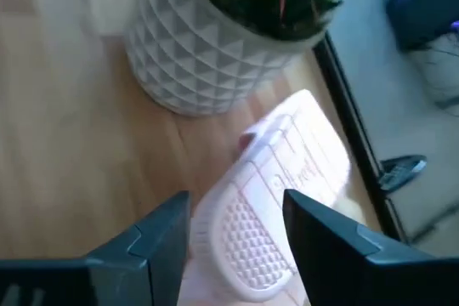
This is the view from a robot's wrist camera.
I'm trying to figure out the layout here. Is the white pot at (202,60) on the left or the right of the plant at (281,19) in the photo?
Left.
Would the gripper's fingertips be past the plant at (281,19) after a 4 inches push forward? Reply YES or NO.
YES.
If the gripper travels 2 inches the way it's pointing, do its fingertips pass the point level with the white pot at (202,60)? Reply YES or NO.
NO.
